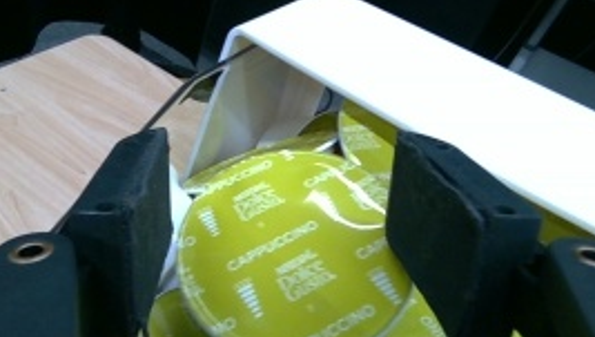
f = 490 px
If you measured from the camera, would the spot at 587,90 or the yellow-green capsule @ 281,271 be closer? yellow-green capsule @ 281,271
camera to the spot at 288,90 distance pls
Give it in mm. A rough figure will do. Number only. 189
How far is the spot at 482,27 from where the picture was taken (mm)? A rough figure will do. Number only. 1440
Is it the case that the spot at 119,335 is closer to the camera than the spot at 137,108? Yes.
